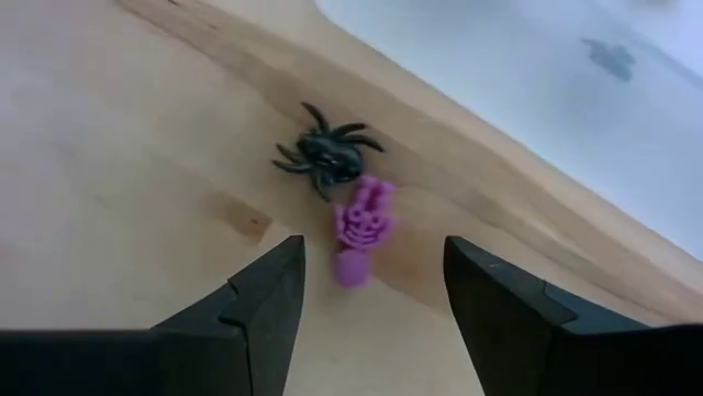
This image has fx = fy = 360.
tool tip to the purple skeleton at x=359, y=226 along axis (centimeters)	0.6
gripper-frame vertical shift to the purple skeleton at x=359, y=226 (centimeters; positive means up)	0.7
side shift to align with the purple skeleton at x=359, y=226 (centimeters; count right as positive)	-0.7
